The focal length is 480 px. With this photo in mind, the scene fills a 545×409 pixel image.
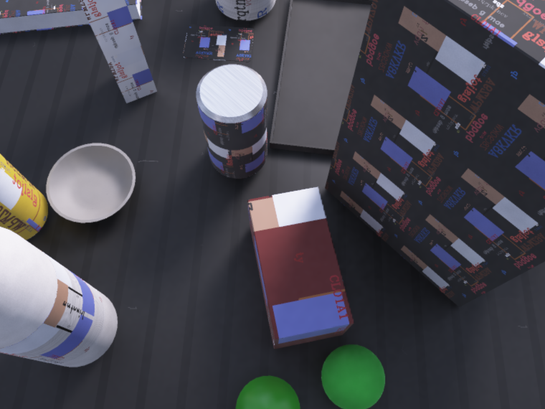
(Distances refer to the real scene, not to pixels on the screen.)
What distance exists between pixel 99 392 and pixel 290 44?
0.454m

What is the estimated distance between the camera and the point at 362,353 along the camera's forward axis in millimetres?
426

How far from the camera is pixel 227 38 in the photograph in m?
0.623

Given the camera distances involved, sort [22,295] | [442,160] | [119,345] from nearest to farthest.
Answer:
[22,295] < [442,160] < [119,345]

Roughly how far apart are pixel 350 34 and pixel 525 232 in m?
0.383

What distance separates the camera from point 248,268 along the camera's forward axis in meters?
0.506

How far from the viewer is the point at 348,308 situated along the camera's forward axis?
16.43 inches

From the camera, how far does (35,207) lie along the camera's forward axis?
495 millimetres

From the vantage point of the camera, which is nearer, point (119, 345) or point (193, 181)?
point (119, 345)

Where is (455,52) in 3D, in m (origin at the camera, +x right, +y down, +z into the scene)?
(0.103, -0.086, 0.273)

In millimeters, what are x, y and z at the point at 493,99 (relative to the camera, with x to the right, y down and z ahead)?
(125, -60, 275)

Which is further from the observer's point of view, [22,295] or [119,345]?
[119,345]

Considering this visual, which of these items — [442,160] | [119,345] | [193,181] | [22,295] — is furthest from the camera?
[193,181]

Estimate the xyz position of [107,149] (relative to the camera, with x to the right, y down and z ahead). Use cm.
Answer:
(-18.4, -6.1, 53.8)

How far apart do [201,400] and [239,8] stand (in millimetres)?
458

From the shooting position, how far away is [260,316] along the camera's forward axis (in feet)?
1.596

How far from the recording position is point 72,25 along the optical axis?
629 millimetres

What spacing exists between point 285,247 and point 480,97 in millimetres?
215

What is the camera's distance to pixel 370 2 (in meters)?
0.641

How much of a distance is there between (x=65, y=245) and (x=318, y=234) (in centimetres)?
27.2

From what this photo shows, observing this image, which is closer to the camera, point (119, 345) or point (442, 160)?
point (442, 160)

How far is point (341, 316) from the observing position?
0.414 meters

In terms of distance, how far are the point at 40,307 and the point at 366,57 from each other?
27.8cm
